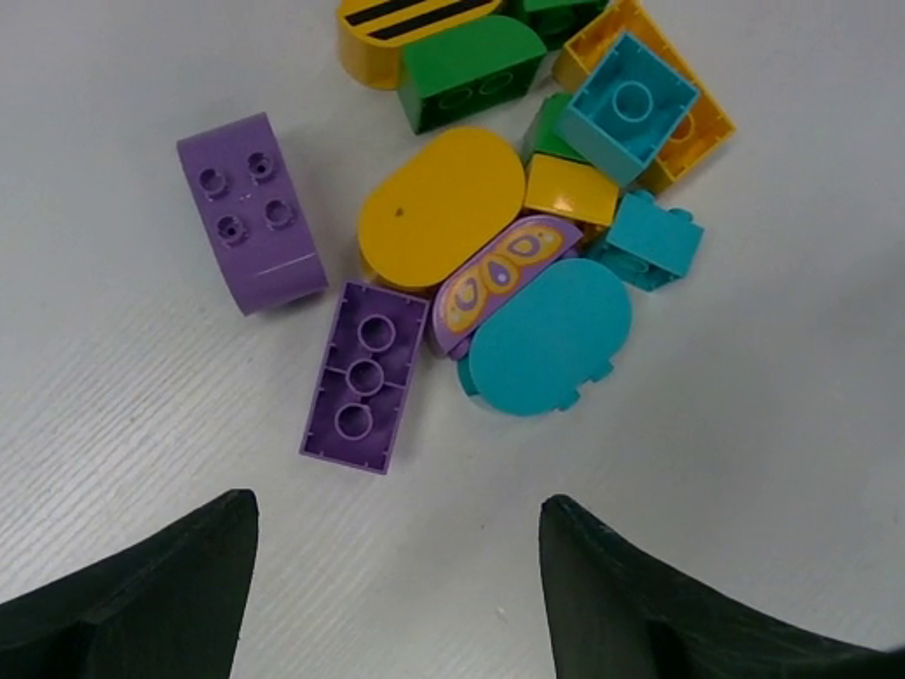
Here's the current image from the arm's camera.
To be level with the purple rectangular plastic brick seen at (x=234, y=164), the gripper must still advance 0.121 meters.
The side of the gripper that the purple rectangular plastic brick seen at (x=234, y=164) is on is the left.
